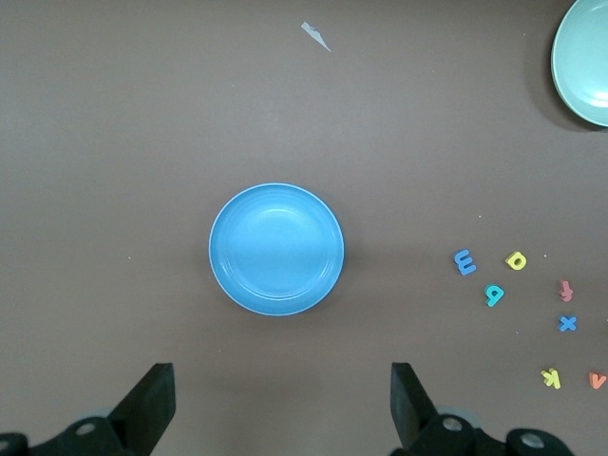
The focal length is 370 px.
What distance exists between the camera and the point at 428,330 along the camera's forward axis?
1.909ft

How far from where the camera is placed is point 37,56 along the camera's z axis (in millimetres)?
527

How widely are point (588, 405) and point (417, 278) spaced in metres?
0.36

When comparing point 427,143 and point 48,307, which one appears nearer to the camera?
point 427,143

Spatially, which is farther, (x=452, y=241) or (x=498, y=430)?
(x=498, y=430)

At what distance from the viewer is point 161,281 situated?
22.59 inches

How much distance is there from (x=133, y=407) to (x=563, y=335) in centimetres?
66.8

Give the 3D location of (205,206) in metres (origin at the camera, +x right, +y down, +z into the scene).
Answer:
(-0.153, -0.039, 0.556)

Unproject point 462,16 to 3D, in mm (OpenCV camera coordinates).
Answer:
(219, -305, 516)

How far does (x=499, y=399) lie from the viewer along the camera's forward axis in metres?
0.60

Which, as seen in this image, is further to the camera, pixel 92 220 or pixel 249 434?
pixel 249 434

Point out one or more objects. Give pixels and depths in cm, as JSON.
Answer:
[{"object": "blue plate", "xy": [276, 250], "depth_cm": 55.9}]

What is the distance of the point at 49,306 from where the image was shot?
58.1 cm

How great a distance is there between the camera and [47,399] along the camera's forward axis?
0.60 m

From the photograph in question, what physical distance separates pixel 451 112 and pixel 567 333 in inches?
15.63

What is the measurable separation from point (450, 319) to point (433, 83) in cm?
36.0

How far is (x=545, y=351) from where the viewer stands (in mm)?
587

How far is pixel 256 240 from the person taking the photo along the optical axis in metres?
0.56
